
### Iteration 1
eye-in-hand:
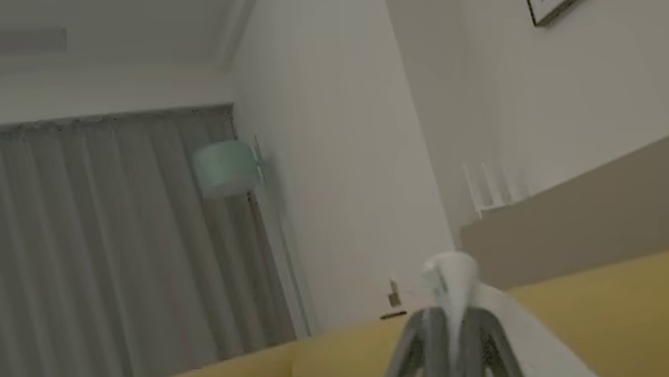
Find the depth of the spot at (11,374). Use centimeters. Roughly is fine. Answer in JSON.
{"result_cm": 303}
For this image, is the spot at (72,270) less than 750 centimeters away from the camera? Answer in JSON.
{"result": true}
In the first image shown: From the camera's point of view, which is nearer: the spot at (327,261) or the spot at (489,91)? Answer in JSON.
{"result": "spot at (489,91)"}
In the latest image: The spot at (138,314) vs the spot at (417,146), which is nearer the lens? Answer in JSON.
{"result": "spot at (417,146)"}

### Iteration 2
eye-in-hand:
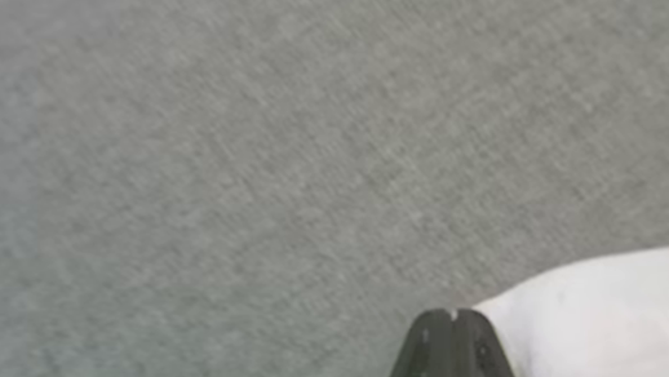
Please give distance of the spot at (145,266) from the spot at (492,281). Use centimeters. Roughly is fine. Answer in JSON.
{"result_cm": 6}
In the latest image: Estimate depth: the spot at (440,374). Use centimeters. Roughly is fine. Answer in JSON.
{"result_cm": 8}
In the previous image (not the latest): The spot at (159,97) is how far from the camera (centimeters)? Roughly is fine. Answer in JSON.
{"result_cm": 355}
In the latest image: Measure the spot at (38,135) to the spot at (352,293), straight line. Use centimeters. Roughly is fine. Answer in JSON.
{"result_cm": 6}
